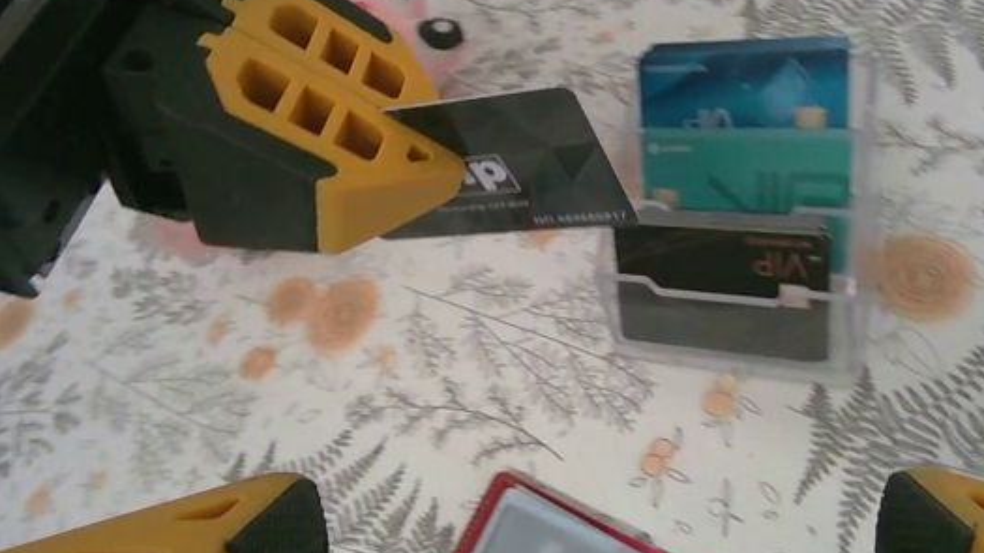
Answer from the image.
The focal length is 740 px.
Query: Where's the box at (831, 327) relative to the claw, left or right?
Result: right
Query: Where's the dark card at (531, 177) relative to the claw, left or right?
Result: left
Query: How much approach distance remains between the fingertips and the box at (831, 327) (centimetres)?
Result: 17.3 centimetres
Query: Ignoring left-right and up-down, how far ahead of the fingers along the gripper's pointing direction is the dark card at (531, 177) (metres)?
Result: 0.110 metres
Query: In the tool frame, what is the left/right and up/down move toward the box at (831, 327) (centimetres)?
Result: right by 9.0 centimetres; down by 8.4 centimetres
